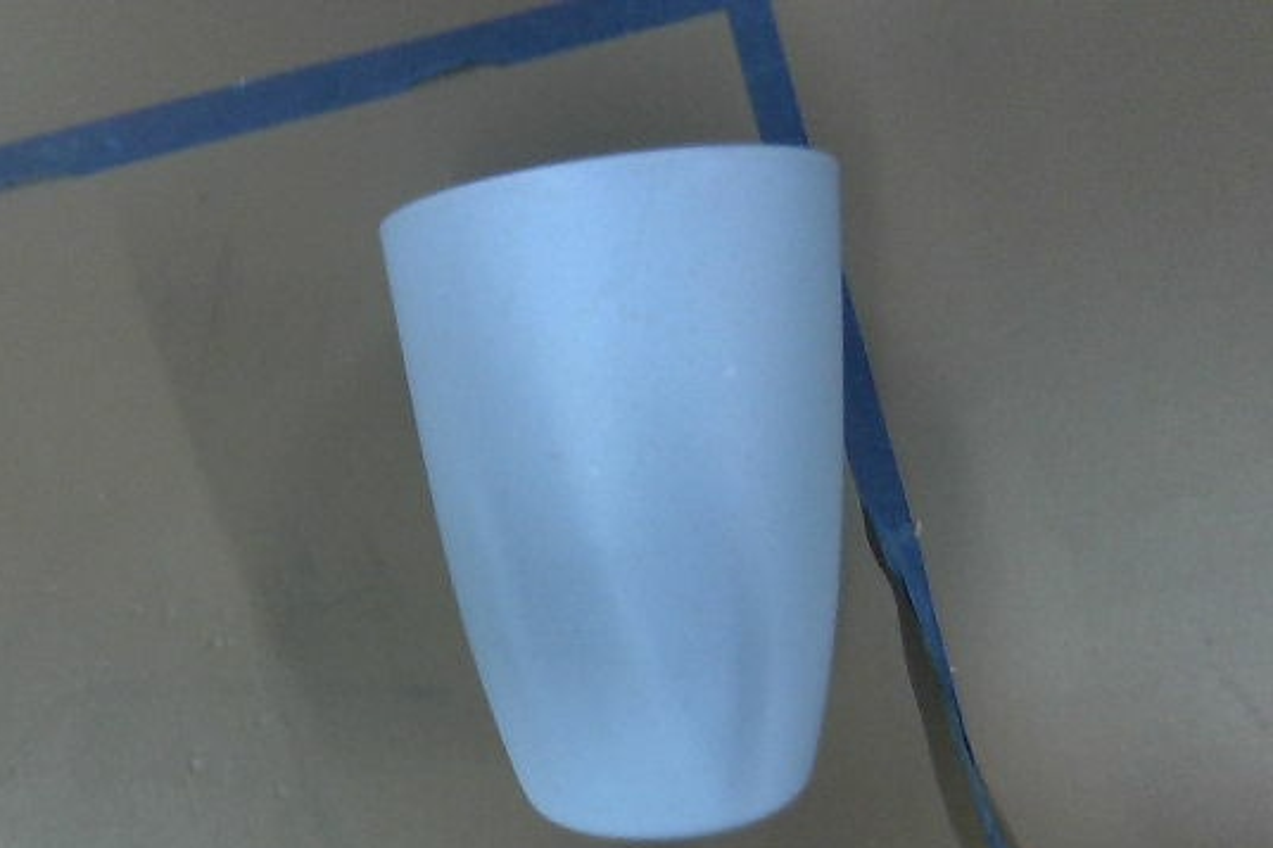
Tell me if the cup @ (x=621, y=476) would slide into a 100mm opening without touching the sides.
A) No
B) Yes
B
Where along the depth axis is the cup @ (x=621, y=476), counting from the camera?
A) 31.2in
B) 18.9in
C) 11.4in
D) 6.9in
D
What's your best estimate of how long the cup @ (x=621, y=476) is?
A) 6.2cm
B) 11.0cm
B
